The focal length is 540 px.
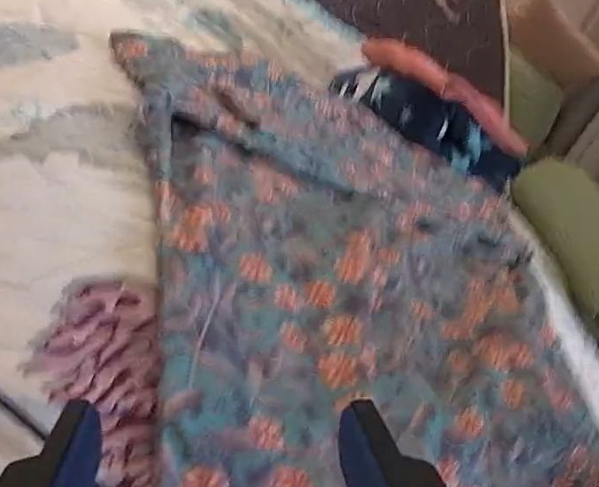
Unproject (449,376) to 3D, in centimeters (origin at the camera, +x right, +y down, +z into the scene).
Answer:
(8.6, 7.3, 28.8)

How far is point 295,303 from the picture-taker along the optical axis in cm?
26.1

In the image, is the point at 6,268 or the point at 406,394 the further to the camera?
the point at 406,394

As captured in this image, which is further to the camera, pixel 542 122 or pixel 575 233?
pixel 542 122

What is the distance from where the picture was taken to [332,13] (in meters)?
1.136

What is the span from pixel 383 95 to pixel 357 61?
35.7cm

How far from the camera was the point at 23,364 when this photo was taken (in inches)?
6.61

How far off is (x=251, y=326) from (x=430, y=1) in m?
1.352

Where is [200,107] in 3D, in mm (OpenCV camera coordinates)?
(-69, -97, 370)

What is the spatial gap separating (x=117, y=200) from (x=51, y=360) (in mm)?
113

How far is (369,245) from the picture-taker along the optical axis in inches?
14.02

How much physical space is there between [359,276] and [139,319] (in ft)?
0.481

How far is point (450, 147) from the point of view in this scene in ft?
2.329

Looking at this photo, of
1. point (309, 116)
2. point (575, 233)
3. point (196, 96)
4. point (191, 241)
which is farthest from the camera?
point (575, 233)

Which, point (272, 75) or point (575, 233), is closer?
point (272, 75)

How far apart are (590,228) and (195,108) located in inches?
49.35

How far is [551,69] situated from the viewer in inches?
61.28

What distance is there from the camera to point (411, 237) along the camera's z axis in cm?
41.0

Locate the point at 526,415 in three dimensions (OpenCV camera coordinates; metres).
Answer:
(0.148, 0.105, 0.307)

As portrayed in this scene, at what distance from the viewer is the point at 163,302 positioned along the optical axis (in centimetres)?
21.1

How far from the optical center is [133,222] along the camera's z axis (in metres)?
0.257

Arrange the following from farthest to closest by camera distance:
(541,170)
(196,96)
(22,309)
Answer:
(541,170) > (196,96) > (22,309)

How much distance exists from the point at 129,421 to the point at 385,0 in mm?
1288
